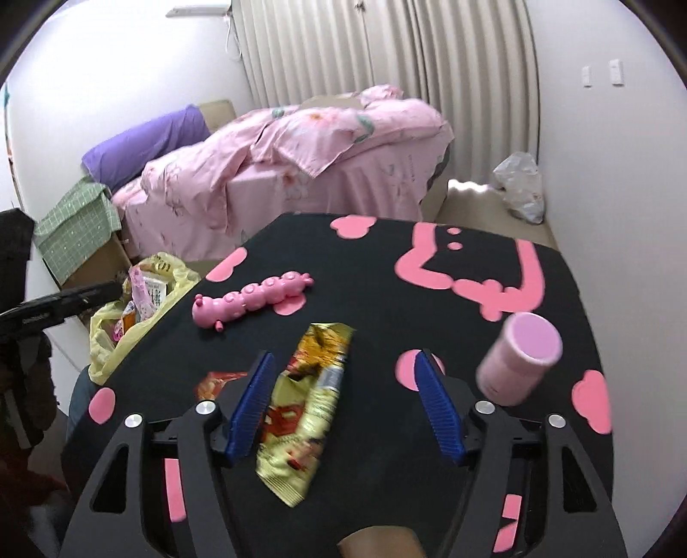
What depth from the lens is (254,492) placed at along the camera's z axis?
5.75 inches

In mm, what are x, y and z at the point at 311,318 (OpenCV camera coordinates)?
(-36, 32, 284)

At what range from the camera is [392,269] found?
336mm

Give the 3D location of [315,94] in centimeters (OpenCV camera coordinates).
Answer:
(-27.5, -182.6, 200.4)

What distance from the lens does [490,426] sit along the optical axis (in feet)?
0.202

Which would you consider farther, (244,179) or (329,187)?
(244,179)

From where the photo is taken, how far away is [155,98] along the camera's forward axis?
4.583 ft

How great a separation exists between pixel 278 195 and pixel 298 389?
1.672 feet

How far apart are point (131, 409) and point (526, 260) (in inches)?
21.29

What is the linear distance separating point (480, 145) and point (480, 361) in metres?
2.107

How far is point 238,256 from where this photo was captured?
0.393m

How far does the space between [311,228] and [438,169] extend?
1011 mm

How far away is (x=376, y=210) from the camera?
0.572m

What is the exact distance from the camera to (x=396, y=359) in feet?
0.769

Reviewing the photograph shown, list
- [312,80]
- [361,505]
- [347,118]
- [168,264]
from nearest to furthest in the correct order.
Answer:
[361,505] → [168,264] → [347,118] → [312,80]

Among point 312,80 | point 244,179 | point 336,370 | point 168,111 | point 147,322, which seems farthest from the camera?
point 312,80

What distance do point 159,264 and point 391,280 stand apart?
1.317 feet

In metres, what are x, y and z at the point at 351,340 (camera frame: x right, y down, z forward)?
(0.007, 0.050, 0.257)

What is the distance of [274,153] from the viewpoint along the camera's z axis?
0.540 meters

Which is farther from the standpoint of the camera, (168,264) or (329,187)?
(329,187)

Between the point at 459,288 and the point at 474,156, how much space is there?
79.63 inches

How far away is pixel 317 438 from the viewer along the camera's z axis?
16.1 centimetres

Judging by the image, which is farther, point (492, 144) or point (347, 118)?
point (492, 144)
